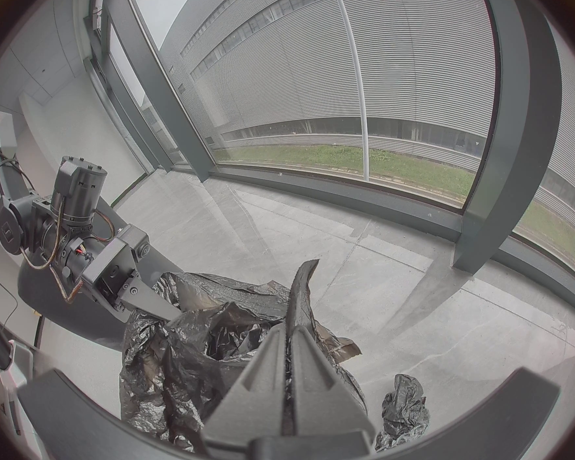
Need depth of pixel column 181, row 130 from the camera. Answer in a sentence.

The camera is 916 mm from pixel column 181, row 130.

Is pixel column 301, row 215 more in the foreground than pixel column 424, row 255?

no

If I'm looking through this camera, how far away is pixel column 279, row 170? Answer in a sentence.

It's roughly 768 mm from the lens.

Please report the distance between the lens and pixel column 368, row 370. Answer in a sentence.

That's 249 mm.

